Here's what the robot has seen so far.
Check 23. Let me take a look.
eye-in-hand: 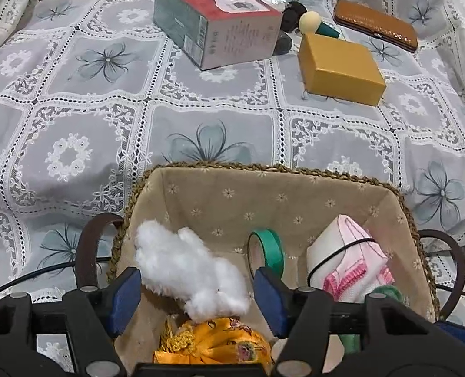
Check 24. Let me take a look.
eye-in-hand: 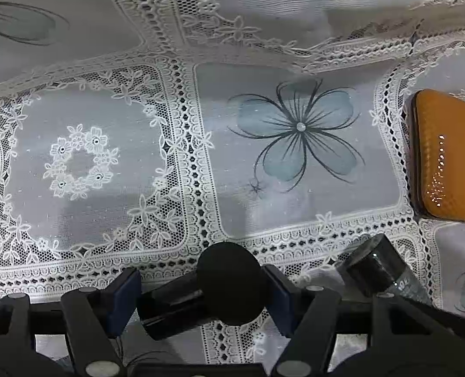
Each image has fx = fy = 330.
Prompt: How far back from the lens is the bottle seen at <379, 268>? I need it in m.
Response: Roughly 0.138 metres

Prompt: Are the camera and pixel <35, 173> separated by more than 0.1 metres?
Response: Yep

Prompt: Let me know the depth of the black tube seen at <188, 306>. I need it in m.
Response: Roughly 0.122 metres

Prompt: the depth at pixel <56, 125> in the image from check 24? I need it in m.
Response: Roughly 0.162 metres

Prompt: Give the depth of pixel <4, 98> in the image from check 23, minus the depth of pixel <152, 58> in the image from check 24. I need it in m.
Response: 0.144 metres

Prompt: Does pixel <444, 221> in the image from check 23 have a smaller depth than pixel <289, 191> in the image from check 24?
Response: Nope

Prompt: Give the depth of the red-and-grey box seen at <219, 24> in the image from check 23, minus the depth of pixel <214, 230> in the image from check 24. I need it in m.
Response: 0.135 metres

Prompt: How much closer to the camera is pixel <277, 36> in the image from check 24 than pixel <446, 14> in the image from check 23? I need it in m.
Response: 0.296 metres

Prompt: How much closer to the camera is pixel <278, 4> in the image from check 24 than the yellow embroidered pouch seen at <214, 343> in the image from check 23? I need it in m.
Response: 0.109 metres

